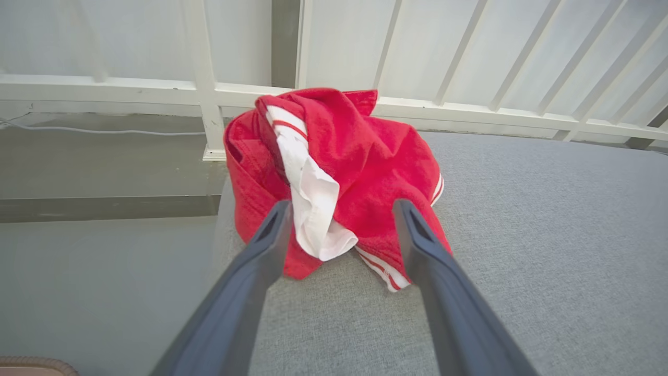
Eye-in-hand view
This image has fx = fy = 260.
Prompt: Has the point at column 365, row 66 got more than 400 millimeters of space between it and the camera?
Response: Yes.

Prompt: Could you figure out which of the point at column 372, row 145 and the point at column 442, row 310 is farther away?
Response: The point at column 372, row 145.

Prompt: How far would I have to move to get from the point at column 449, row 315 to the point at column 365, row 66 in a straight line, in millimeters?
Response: 894 millimeters.

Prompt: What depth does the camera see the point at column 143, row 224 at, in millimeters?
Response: 576 millimeters.

